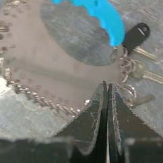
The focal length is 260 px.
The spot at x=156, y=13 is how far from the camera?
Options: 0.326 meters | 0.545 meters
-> 0.326 meters
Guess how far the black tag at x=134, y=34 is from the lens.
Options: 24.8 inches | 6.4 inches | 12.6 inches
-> 12.6 inches
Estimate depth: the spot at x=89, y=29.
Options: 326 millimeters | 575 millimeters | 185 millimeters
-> 326 millimeters
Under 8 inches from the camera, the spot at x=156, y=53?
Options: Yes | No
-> No
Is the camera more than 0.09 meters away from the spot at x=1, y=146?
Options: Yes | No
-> No
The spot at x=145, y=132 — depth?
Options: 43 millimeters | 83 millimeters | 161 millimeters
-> 83 millimeters
